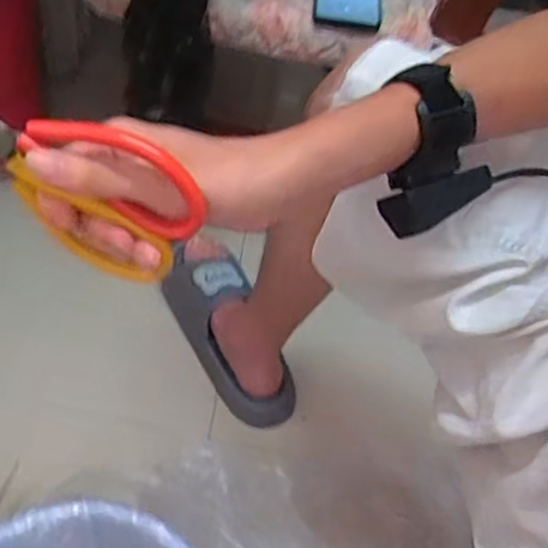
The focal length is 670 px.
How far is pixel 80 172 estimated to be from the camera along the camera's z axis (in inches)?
12.90

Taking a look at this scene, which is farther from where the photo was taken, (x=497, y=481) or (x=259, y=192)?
(x=497, y=481)

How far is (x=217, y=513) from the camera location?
2.249ft

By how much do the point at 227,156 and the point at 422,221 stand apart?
0.463 feet

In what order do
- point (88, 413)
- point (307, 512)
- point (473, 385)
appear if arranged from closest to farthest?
point (473, 385), point (307, 512), point (88, 413)

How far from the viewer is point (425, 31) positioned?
76.3cm

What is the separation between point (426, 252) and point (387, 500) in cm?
42.9

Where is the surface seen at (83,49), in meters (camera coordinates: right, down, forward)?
(-0.390, -0.460, 1.315)

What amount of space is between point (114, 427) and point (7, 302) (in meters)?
0.268

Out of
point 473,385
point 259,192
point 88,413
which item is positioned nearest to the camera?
point 259,192

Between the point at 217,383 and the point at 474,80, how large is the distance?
61.6 cm

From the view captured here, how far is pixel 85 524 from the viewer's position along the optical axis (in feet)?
1.895

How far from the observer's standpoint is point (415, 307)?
53.6cm

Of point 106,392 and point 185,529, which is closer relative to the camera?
point 185,529

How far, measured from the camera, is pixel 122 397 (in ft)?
3.077

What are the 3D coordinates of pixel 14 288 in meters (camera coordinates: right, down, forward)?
(-0.407, 0.023, 1.016)

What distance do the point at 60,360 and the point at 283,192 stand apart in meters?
0.682

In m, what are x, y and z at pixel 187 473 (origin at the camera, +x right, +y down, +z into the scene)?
(-0.108, 0.243, 0.831)

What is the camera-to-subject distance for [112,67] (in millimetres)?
1363

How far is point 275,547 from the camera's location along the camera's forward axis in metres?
0.775

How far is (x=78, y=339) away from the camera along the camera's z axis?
0.974 meters

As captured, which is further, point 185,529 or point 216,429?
point 216,429

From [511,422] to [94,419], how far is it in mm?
589
